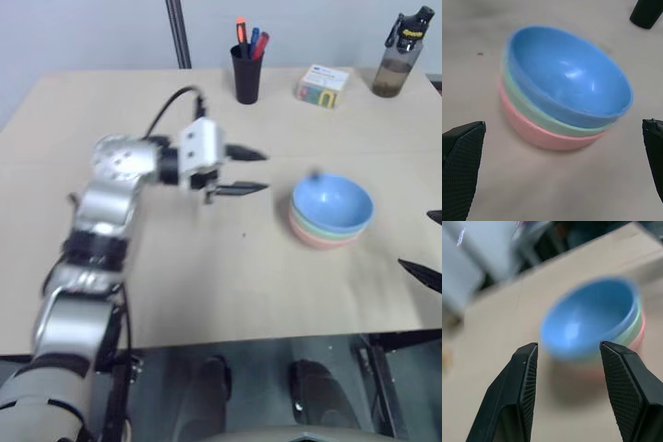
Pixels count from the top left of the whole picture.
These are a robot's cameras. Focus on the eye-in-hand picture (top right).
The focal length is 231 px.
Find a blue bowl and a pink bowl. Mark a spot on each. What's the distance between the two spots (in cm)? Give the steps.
Blue bowl: at (566, 76), depth ≈ 30.5 cm
Pink bowl: at (535, 133), depth ≈ 22.5 cm
Difference in the image plane ≈ 7.5 cm
Depth difference = 30.5 - 22.5 = 8.0 cm
Distance = √(difference in the image plane² + depth difference²) = √(7.5² + 8.0²) = 11.0 cm
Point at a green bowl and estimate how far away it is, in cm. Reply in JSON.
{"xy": [535, 112], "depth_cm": 21.0}
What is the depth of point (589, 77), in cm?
29.9
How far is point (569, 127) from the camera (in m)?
0.212
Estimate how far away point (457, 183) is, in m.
0.071
